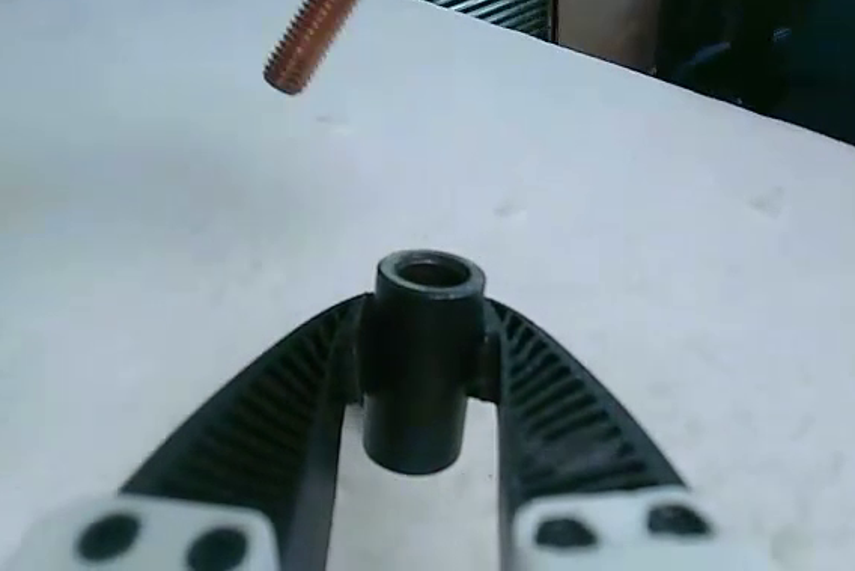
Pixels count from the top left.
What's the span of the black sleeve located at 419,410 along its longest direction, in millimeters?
43 mm
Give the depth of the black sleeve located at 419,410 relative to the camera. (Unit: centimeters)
12.5 cm
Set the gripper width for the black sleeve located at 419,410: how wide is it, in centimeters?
2.2 cm
